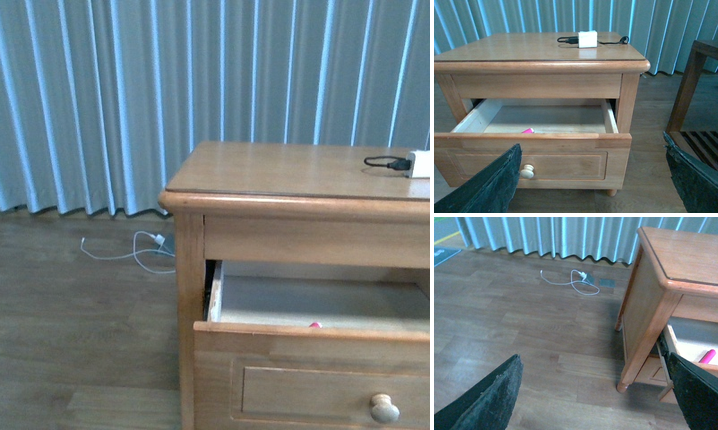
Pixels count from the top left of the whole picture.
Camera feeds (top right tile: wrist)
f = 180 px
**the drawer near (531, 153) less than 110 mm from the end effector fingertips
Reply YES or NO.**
NO

